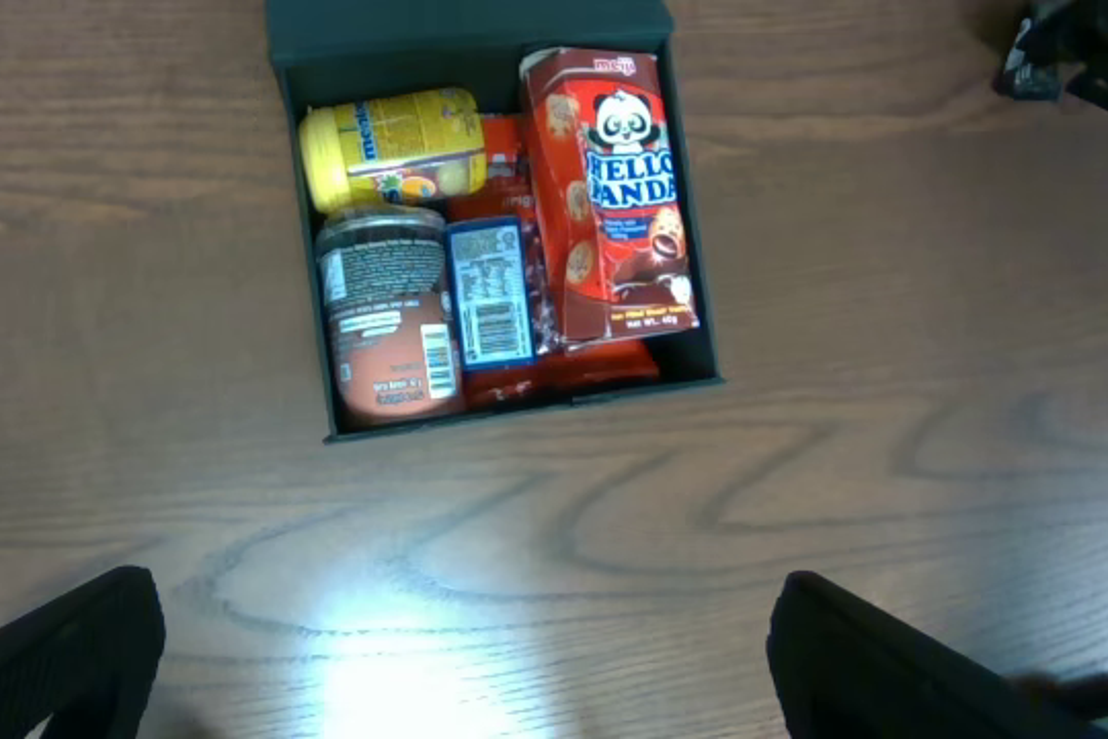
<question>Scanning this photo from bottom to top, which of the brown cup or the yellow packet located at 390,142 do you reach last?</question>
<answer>the yellow packet</answer>
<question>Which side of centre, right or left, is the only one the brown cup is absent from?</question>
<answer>right</answer>
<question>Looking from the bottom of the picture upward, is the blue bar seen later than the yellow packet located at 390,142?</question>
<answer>no</answer>
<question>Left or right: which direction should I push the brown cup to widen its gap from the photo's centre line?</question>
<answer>left</answer>
